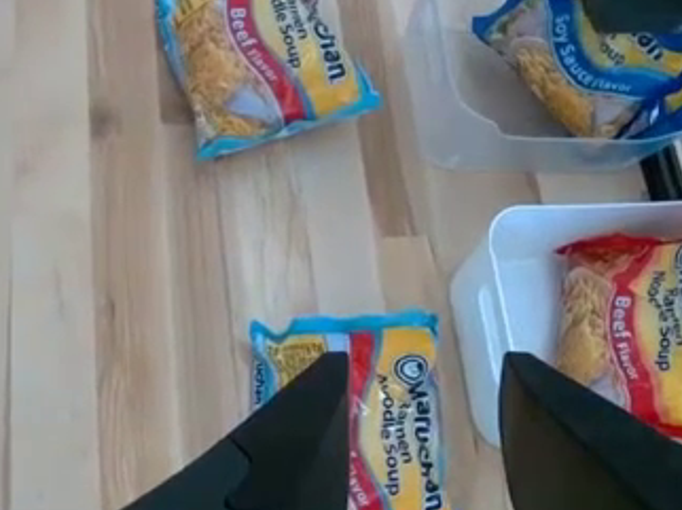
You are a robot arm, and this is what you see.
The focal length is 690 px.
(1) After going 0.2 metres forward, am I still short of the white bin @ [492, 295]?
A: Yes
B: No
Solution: A: Yes
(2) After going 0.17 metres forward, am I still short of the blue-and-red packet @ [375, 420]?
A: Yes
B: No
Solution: A: Yes
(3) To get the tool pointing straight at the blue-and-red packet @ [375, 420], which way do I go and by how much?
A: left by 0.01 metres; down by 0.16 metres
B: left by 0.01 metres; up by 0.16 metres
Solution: A: left by 0.01 metres; down by 0.16 metres
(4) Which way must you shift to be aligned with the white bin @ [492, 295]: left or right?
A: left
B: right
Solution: B: right
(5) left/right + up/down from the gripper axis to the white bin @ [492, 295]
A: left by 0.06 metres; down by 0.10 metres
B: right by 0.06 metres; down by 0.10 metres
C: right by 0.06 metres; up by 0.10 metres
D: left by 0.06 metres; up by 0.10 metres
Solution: B: right by 0.06 metres; down by 0.10 metres
